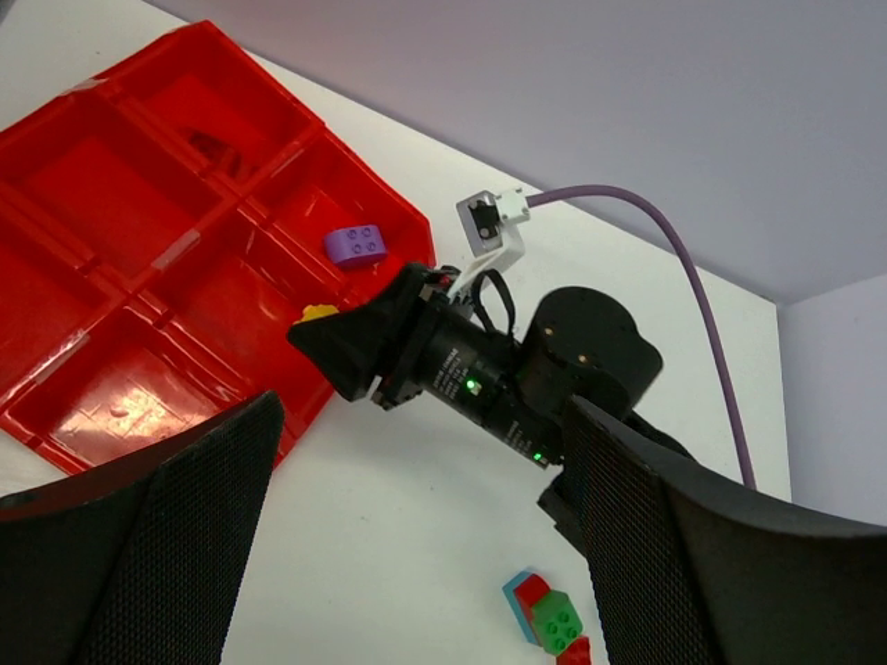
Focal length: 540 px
- To drag the red tray seen at (173,193) toward the centre of the photo, which way should it be pulled, right or left?
- Right
- Drag the red tray seen at (173,193) horizontally toward the nearest side edge of the frame. Which of its sides is at the front, left or right?
- Left
